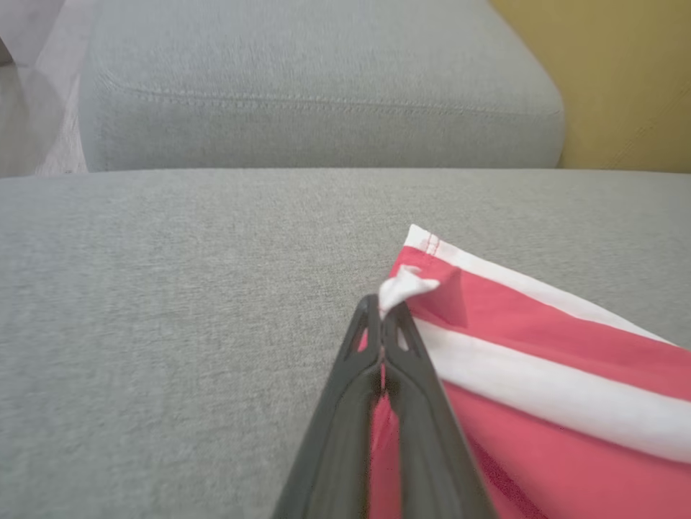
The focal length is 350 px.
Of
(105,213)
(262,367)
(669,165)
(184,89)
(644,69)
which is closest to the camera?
(262,367)

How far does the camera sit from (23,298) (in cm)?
15.0

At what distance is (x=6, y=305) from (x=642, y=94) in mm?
595

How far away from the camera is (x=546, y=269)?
0.643 ft

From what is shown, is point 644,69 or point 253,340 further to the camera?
point 644,69

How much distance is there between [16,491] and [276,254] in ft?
0.407

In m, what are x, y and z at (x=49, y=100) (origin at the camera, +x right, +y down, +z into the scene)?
(-0.610, -0.328, 0.769)

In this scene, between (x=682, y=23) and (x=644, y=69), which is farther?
(x=644, y=69)

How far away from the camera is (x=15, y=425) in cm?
12.1

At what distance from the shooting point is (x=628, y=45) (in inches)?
15.43

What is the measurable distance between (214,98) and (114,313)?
0.232m

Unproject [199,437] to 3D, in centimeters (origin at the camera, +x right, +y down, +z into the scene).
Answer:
(-5.1, 6.3, 12.5)

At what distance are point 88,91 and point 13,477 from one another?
0.326 m

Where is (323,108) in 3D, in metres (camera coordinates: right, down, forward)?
(-0.020, -0.142, 0.338)

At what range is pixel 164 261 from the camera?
17.0 cm

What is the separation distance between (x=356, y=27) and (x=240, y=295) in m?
0.341

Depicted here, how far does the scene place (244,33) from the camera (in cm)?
33.8

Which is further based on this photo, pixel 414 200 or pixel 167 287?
pixel 414 200

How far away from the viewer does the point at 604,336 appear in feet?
0.521

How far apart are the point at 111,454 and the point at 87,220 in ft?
0.378

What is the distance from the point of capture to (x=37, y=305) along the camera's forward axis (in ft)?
0.489

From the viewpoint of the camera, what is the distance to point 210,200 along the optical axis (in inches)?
7.95

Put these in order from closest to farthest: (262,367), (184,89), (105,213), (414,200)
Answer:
1. (262,367)
2. (105,213)
3. (414,200)
4. (184,89)
